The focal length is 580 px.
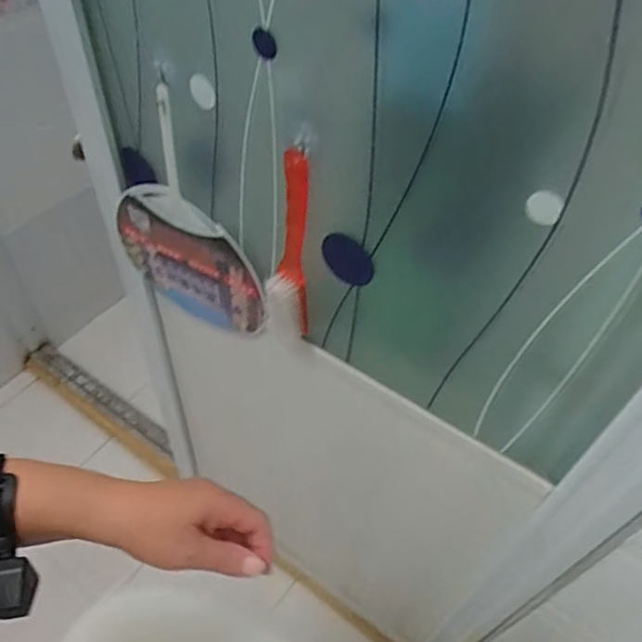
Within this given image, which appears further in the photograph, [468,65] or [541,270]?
[541,270]

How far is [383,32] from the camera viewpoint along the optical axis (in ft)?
1.291

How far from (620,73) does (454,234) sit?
0.599 feet

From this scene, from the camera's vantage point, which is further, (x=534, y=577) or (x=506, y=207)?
(x=534, y=577)

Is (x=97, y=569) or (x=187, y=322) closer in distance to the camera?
(x=187, y=322)

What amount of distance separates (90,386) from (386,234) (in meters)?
1.266

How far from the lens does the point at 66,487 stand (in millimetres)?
392

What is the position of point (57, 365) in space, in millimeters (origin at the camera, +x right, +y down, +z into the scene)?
(-713, 119, 1582)

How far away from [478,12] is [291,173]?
8.20 inches

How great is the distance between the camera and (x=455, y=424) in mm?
610

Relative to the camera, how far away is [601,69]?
0.328 metres

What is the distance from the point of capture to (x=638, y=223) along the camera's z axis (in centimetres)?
36.5

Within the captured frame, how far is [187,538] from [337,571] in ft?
2.793

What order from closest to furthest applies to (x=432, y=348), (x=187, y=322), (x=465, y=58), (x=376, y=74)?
(x=465, y=58), (x=376, y=74), (x=432, y=348), (x=187, y=322)

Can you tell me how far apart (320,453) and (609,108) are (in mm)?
779

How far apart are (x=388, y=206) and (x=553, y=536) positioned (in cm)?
39.2

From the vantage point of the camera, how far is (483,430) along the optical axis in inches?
23.12

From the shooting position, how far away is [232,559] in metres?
0.418

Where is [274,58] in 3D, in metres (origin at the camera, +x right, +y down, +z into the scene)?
(-0.038, -0.211, 0.470)

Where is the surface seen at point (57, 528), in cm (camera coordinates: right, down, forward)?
(-17.6, 13.9, 39.0)

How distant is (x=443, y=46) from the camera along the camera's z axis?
37.0cm

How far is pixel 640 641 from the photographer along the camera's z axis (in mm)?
723

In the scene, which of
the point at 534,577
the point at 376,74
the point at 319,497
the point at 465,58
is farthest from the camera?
the point at 319,497
